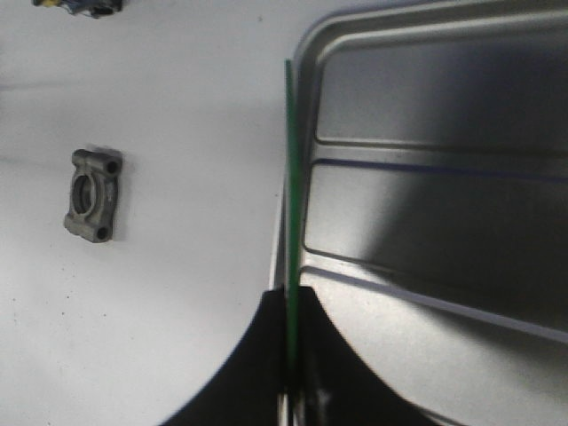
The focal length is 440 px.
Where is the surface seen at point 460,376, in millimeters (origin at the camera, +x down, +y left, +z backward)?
(56, -57, -141)

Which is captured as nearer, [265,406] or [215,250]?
[265,406]

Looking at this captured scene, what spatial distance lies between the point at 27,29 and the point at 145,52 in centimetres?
16.0

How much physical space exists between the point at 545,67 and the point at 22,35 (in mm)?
369

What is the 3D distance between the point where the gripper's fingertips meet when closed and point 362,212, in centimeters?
6.0

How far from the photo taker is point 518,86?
0.433ft

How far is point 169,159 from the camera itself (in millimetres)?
237

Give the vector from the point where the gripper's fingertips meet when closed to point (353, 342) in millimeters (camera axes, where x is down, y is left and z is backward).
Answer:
(20, -24, -47)

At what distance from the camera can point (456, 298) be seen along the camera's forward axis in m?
0.14

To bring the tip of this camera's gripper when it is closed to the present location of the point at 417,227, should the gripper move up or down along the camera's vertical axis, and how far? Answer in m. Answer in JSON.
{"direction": "up", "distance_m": 0.024}

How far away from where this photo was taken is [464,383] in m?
0.14

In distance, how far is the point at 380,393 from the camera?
69 mm

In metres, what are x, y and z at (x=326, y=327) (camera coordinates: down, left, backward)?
(0.026, -0.009, -0.091)

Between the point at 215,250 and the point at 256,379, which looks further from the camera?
the point at 215,250

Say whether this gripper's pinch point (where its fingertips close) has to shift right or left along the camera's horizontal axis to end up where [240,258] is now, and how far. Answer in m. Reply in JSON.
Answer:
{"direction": "left", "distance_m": 0.022}

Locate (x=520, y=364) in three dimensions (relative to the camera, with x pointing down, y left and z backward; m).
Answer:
(0.048, -0.071, -0.131)

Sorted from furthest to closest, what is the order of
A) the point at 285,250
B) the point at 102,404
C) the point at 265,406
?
the point at 102,404, the point at 285,250, the point at 265,406

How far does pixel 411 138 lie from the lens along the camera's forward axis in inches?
5.94

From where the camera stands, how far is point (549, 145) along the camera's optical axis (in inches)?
5.00

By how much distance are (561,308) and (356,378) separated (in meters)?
0.08

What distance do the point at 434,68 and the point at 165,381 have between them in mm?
204

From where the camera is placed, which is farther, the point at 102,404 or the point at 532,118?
the point at 102,404

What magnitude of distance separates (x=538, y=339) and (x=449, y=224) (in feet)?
0.13

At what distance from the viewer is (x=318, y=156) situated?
175 mm

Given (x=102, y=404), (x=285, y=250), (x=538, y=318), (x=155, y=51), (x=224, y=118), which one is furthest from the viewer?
(x=102, y=404)

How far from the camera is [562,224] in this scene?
0.12 metres
